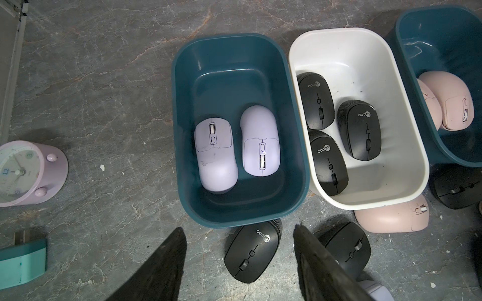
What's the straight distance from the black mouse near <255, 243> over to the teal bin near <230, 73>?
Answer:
0.259 m
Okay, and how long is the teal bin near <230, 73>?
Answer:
0.246 m
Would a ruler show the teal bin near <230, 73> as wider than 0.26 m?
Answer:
no
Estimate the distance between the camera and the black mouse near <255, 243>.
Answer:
0.228 m
